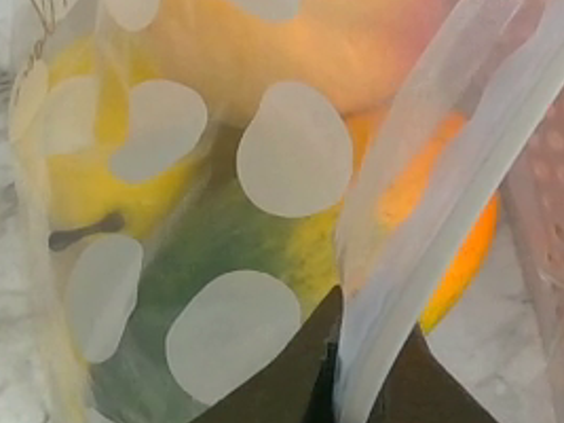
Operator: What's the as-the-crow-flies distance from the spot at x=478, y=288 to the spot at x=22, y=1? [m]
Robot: 0.23
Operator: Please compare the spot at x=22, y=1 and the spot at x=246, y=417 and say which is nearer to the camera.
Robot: spot at x=246, y=417
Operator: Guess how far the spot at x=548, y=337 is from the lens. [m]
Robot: 0.39
